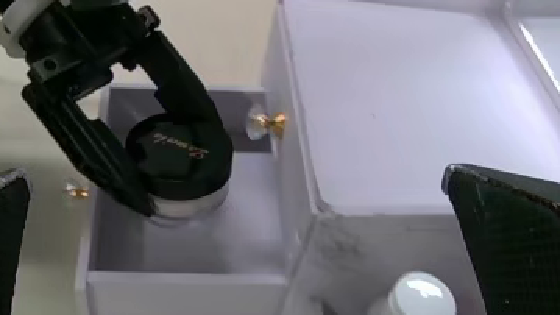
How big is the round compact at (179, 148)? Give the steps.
Actual span ≈ 5.5 cm
Opposite edges: (164, 114), (209, 211)
Span in the image = √((209 - 164)² + (211 - 114)²) = 107 px
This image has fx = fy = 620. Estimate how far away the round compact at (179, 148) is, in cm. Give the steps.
Distance from the camera = focal length × actual span / span in the image = 620 × 5.5 / 107 = 31.9 cm
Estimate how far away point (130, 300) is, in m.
0.284
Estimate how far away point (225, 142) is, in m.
0.305
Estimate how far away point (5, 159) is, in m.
0.376
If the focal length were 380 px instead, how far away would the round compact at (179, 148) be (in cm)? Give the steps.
Distance from the camera = focal length × actual span / span in the image = 380 × 5.5 / 107 = 19.5 cm
